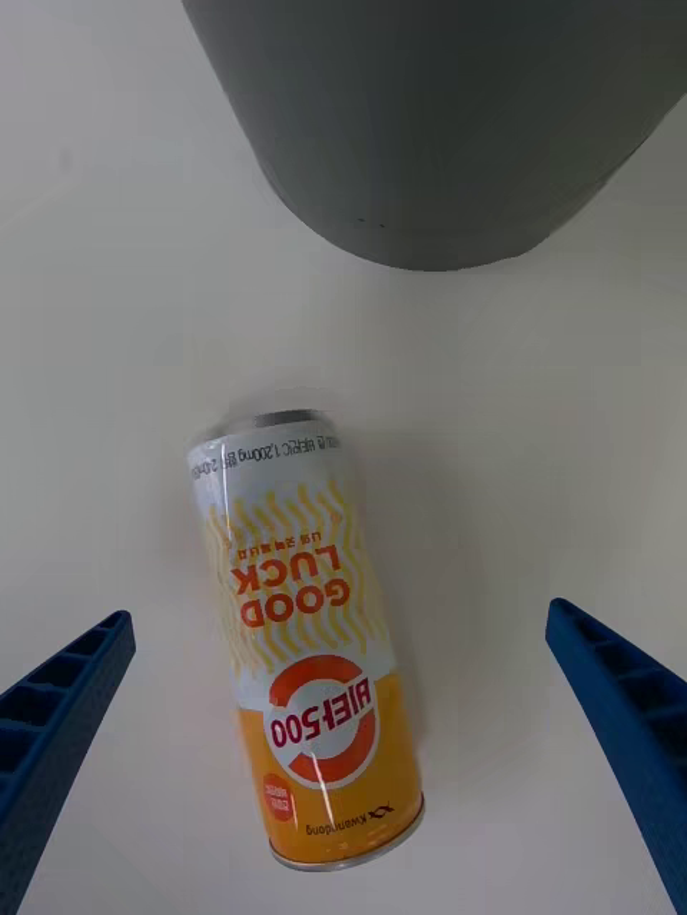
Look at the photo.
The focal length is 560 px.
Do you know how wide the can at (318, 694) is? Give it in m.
Approximately 0.05 meters.
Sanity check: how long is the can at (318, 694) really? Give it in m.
Approximately 0.13 meters.
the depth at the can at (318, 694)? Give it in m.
Approximately 0.16 meters.
